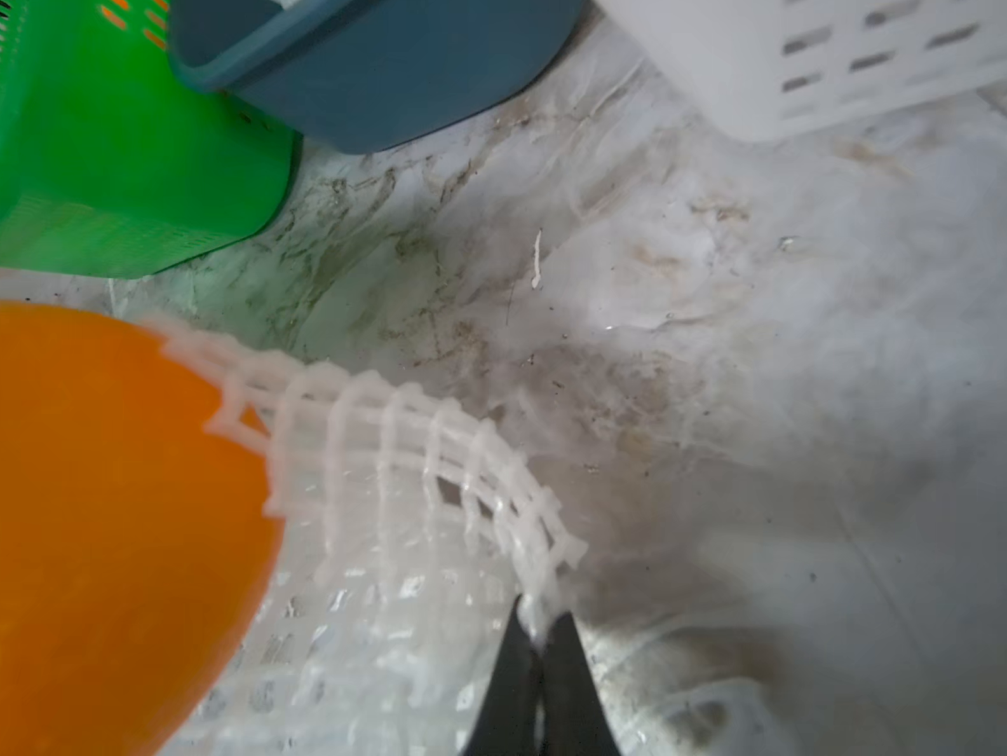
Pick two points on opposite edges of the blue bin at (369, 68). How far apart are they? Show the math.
Actual size ~ 12.4 cm
Edges: (175, 73), (539, 73)
Size in the image = 539 - 175 = 364 px
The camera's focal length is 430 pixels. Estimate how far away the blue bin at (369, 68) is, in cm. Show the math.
Depth = focal length * actual size / size in the image = 430 * 12.4 / 364 = 14.6 cm
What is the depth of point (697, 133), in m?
0.124
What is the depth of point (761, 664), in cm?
9.9
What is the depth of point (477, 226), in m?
0.161
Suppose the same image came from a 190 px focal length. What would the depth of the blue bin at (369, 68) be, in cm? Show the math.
Depth = focal length * actual size / size in the image = 190 * 12.4 / 364 = 6.5 cm
